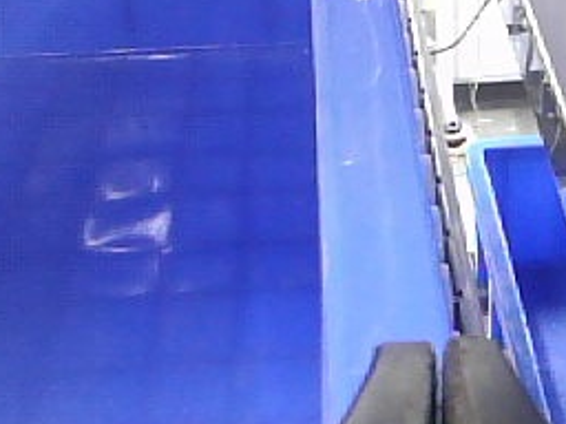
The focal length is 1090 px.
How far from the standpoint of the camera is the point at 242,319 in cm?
39.2

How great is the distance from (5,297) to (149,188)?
7.5 centimetres

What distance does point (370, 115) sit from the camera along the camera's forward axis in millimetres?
194

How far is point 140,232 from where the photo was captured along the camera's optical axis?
43.7 cm

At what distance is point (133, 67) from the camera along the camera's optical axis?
53.7 cm

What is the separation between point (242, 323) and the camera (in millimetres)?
391

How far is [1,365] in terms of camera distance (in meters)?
0.39

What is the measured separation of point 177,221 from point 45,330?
0.07 meters

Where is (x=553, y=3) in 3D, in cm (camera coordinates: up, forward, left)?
(10.1, 51.2, -13.0)

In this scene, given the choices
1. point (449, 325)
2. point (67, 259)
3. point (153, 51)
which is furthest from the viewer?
point (153, 51)

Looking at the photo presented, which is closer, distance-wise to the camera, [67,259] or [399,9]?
[399,9]

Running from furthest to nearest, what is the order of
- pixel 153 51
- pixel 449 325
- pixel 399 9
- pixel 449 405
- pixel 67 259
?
pixel 153 51
pixel 67 259
pixel 399 9
pixel 449 325
pixel 449 405

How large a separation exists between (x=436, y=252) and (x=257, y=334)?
225mm

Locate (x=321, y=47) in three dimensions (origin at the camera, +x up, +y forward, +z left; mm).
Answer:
(33, 219, -8)

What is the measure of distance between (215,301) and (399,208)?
0.773ft

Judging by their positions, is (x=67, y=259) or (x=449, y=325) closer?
(x=449, y=325)

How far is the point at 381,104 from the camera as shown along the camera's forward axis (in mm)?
197

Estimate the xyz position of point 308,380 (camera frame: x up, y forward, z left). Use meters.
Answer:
(-0.056, 0.366, -0.009)

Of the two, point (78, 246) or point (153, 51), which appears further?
point (153, 51)

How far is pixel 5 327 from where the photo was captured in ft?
1.32

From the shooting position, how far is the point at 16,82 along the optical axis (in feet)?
1.75

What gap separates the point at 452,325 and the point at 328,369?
0.02 meters

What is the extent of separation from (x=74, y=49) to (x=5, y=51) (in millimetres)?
32
